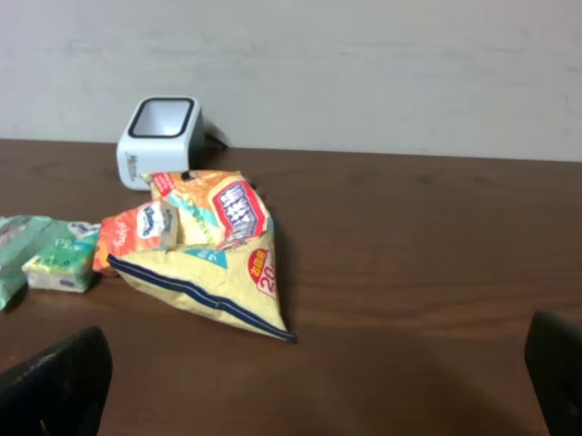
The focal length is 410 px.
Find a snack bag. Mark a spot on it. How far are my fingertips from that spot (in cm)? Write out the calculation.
Where the fingertips would meet: pixel (308, 357), depth: about 9.5 cm
Snack bag: pixel (138, 230), depth: about 34.9 cm
Forward = object depth - fingertip depth = 34.9 - 9.5 = 25.4 cm
Right of the fingertips: about -14.6 cm
Down from the fingertips: about -1.5 cm
Total distance = sqrt(forward^2 + right^2 + down^2) = sqrt(25.4^2 + (-14.6)^2 + (-1.5)^2) = 29.3 cm
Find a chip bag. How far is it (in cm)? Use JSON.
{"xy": [210, 277], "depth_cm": 27.8}
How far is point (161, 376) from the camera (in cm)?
28.2
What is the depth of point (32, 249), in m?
0.36
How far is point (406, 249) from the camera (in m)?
0.41
